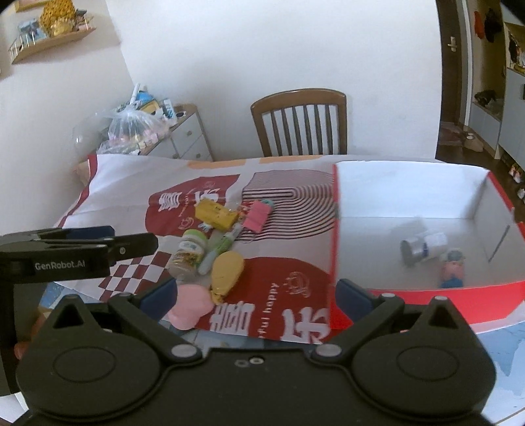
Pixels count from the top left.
the yellow box end-to-end length = 8 cm
the yellow box breadth = 4 cm
the printed cloth at pixel [282, 279]–the small jar at pixel [189, 254] distance = 15 cm
the small jar observed depth = 37 cm
measured depth of the printed cloth = 34 cm
